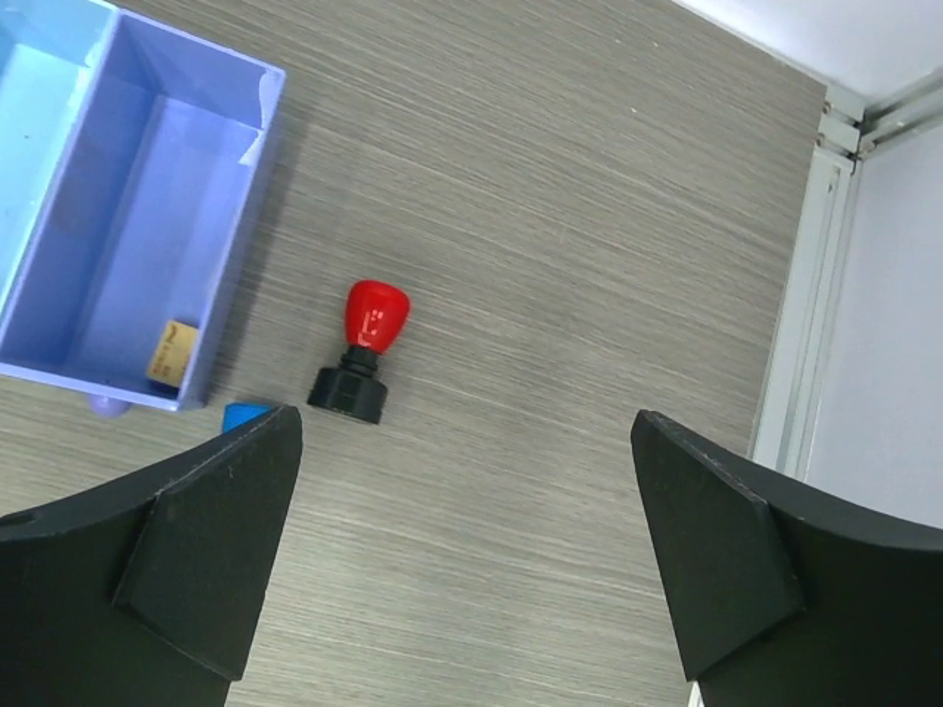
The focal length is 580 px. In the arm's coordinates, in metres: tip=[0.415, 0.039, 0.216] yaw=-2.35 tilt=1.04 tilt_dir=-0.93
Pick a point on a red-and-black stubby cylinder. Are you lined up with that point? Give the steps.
Red-and-black stubby cylinder: at (364, 354)
Spot straight below the gripper: (381, 429)
Gap right in the image ≈ -0.013 m
Gap up in the image ≈ 0.040 m
Image right, in the arm's axes = (cos(yaw), sin(yaw)) = (cos(-2.35), sin(-2.35)) = (-0.703, -0.711)
Image up, in the arm's axes = (-sin(yaw), cos(yaw)) = (0.711, -0.703)
Move = gap right · image right + gap up · image up = -0.013 · (-0.703, -0.711) + 0.040 · (0.711, -0.703) = (0.038, -0.019) m
Target = tip + move = (0.415, 0.039) + (0.038, -0.019) = (0.453, 0.020) m
Distance to move = √(0.038² + (-0.019)²) = 0.042 m
Lined up (within 0.02 m)? 0.042 ≥ 0.02, so no
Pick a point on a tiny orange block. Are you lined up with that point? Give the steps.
Tiny orange block: at (173, 351)
Spot straight below the gripper: (381, 429)
Gap right in the image ≈ -0.111 m
Gap up in the image ≈ 0.039 m
Image right, in the arm's axes = (cos(yaw), sin(yaw)) = (cos(-2.35), sin(-2.35)) = (-0.703, -0.711)
Image up, in the arm's axes = (-sin(yaw), cos(yaw)) = (0.711, -0.703)
Move = gap right · image right + gap up · image up = -0.111 · (-0.703, -0.711) + 0.039 · (0.711, -0.703) = (0.106, 0.052) m
Target = tip + move = (0.415, 0.039) + (0.106, 0.052) = (0.521, 0.091) m
Distance to move = √(0.106² + 0.052²) = 0.118 m
Lined up (within 0.02 m)? 0.118 ≥ 0.02, so no
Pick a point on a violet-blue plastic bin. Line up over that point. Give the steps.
Violet-blue plastic bin: at (243, 221)
Spot straight below the gripper: (381, 429)
Gap right in the image ≈ -0.076 m
Gap up in the image ≈ 0.098 m
Image right, in the arm's axes = (cos(yaw), sin(yaw)) = (cos(-2.35), sin(-2.35)) = (-0.703, -0.711)
Image up, in the arm's axes = (-sin(yaw), cos(yaw)) = (0.711, -0.703)
Move = gap right · image right + gap up · image up = -0.076 · (-0.703, -0.711) + 0.098 · (0.711, -0.703) = (0.123, -0.015) m
Target = tip + move = (0.415, 0.039) + (0.123, -0.015) = (0.538, 0.024) m
Distance to move = √(0.123² + (-0.015)²) = 0.124 m
Lined up before moving (within 0.02 m)? 0.124 ≥ 0.02, so no
